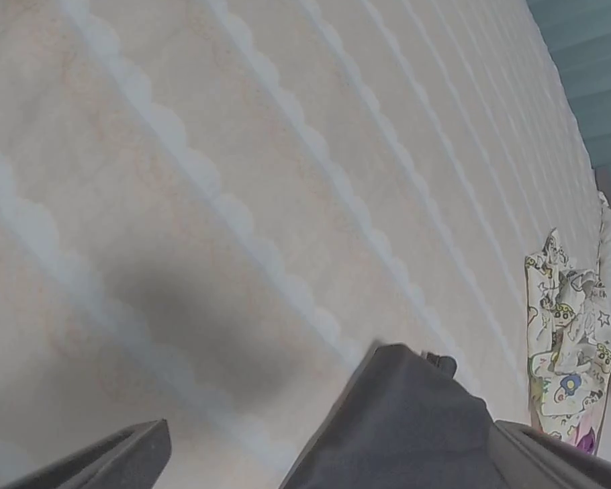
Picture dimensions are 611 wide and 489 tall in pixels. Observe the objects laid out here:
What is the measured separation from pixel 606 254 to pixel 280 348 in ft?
4.114

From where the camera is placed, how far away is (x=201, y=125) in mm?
175

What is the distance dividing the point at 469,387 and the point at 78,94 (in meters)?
0.385

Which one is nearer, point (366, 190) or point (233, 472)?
point (233, 472)

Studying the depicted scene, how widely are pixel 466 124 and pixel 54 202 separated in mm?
393

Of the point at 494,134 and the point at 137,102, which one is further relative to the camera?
the point at 494,134

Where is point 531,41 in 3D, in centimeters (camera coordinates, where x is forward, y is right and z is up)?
(72.3, 57.5, 53.5)

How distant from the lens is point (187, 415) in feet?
0.498

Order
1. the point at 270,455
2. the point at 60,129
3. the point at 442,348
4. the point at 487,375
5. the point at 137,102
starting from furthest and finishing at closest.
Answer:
the point at 487,375 > the point at 442,348 > the point at 270,455 > the point at 137,102 > the point at 60,129

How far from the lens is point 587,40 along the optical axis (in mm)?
975

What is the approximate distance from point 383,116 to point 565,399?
466 mm

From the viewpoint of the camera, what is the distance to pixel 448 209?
315 mm

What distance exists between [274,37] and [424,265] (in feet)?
0.679

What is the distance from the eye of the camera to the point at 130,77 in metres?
0.153

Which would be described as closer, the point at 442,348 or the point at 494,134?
the point at 442,348

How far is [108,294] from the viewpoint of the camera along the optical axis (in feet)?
0.455

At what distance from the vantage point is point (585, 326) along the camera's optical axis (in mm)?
442

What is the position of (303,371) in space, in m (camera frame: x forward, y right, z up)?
(0.196, -0.001, -0.074)

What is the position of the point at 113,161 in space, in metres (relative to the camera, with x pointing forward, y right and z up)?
(0.146, -0.087, 0.038)

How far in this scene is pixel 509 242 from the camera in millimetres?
407

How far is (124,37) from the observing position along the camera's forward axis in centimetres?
15.1

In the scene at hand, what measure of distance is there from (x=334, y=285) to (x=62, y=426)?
164 millimetres

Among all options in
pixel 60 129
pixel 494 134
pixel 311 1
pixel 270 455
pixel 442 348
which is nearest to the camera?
pixel 60 129
